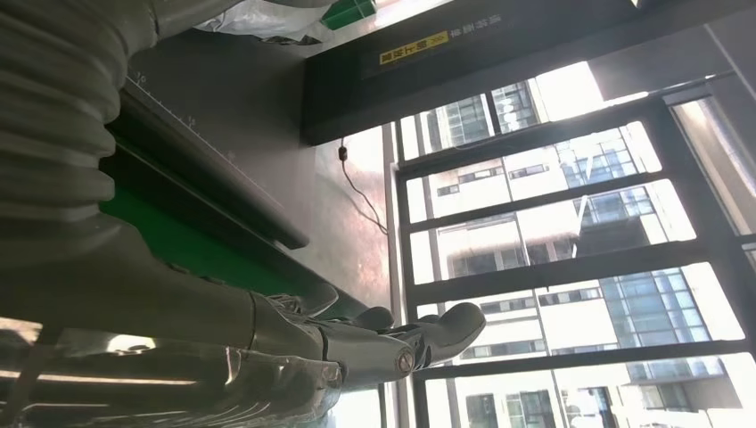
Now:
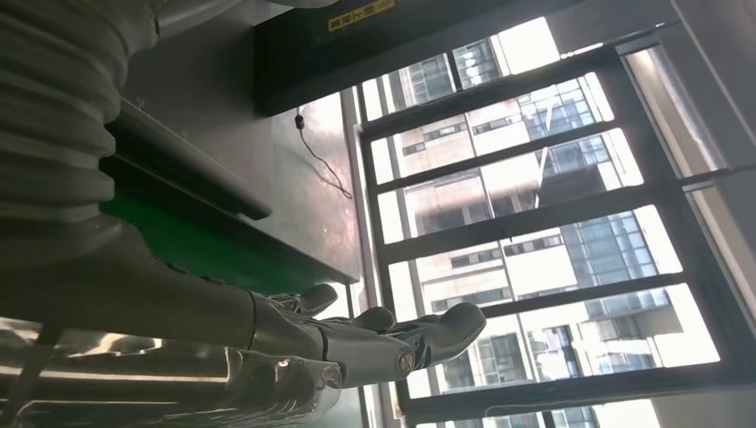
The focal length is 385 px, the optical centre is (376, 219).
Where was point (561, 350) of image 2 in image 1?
[598, 415]
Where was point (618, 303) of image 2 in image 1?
[663, 368]
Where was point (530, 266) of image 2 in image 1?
[566, 318]
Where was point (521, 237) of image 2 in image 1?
[557, 287]
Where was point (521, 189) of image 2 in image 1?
[559, 237]
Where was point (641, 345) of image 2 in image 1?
[692, 418]
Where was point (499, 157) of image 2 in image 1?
[536, 203]
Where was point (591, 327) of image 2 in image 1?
[633, 392]
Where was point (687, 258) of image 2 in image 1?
[748, 324]
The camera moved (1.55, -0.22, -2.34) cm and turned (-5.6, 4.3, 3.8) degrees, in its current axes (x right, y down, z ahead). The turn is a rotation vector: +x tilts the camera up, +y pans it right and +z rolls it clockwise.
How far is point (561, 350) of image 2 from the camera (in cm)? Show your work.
In image 1: (598, 415)
Lens distortion: small
With the camera's turn undone = (598, 415) rotated by (5.6, -4.3, -3.8) degrees = (563, 350)
Disparity in x = 563 - 561 = 2 px, too small to triangulate
Estimated depth ≈ 278.1 cm
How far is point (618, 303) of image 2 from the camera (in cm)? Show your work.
In image 1: (663, 368)
Lens distortion: small
With the camera's turn undone = (663, 368) rotated by (5.6, -4.3, -3.8) degrees = (620, 303)
Disparity in x = 620 - 618 = 2 px, too small to triangulate
Estimated depth ≈ 270.7 cm
